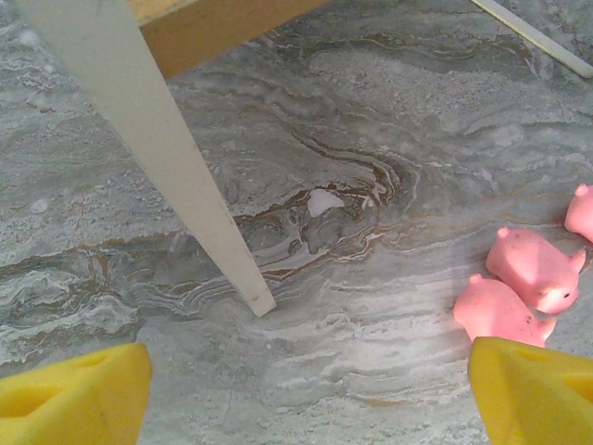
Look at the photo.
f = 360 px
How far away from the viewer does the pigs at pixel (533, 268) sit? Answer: 17.6 cm
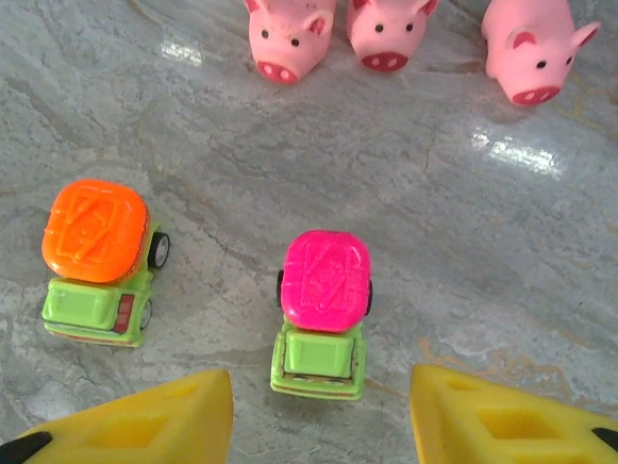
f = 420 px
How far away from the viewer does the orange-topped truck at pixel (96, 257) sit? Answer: 11.6 cm
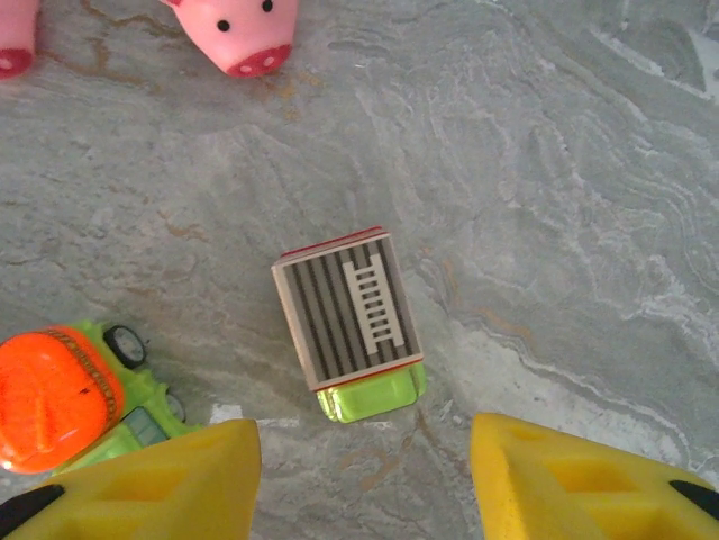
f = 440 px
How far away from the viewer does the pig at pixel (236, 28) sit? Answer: 10.2 cm
